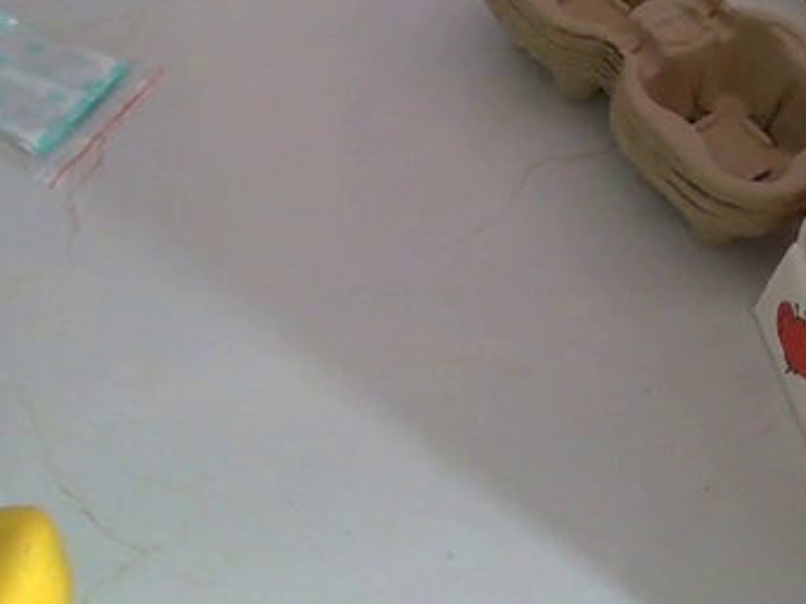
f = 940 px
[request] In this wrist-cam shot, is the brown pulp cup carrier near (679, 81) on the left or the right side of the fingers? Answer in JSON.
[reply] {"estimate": "right"}
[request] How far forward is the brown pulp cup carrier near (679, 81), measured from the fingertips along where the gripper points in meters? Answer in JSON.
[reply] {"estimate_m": 0.353}
